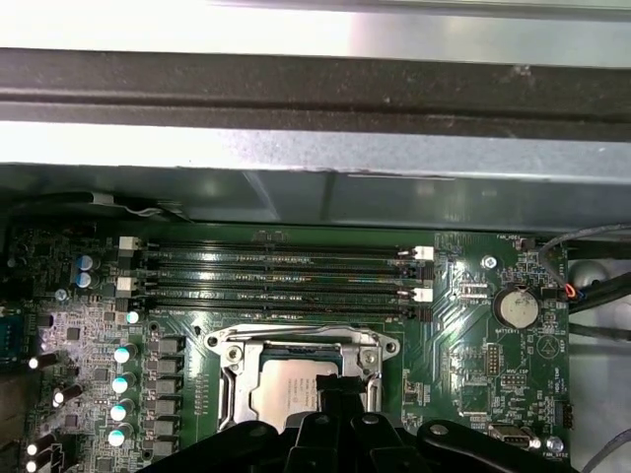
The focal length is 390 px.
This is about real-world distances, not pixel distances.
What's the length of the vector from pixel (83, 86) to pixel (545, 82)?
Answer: About 7.4 cm.
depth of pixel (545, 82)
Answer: About 6.1 cm.
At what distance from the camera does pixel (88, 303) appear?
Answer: About 20.7 cm.
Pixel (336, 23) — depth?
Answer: About 24.4 cm.
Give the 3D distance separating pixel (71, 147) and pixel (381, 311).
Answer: About 17.0 cm.
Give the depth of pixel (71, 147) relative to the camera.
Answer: About 6.2 cm.
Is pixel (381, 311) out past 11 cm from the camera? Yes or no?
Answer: Yes.
